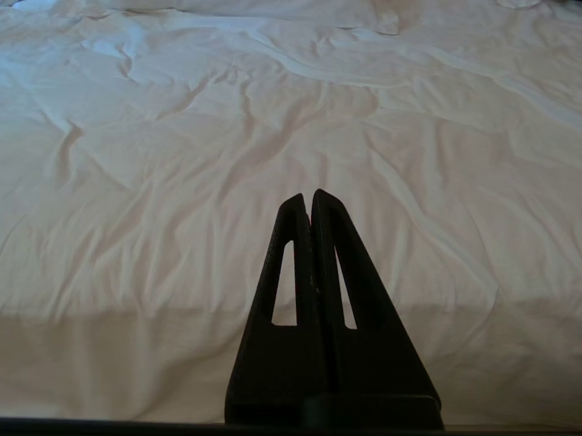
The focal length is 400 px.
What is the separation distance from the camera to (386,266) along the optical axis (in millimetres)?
391

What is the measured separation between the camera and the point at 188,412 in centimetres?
44.0

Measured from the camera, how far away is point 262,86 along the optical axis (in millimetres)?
665

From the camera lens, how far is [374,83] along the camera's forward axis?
672 millimetres

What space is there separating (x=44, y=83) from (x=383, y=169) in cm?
61.5

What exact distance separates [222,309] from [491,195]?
32.0 cm

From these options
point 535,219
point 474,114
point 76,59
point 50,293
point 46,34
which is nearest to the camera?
point 50,293

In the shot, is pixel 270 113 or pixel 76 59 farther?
pixel 76 59

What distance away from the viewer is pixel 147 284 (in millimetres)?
383

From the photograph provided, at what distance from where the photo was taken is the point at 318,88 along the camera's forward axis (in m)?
0.660

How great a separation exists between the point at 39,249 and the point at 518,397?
547mm

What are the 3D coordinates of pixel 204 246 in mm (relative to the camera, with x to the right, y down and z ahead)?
(-90, 29, 400)

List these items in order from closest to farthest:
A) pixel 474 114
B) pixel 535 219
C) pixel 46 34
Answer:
pixel 535 219
pixel 474 114
pixel 46 34

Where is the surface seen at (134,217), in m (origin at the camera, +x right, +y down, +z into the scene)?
(-0.172, -0.001, 0.425)

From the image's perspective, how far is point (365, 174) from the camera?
474 mm

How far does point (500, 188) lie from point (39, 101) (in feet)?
2.289

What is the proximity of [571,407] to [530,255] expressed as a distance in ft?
0.667

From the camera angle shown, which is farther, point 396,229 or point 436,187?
point 436,187

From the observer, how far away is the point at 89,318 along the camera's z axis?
14.86 inches

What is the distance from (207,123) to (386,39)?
1.532 feet

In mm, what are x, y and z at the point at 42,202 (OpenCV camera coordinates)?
(-289, -18, 442)

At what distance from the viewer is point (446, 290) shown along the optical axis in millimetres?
382

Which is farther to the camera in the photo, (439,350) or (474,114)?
(474,114)
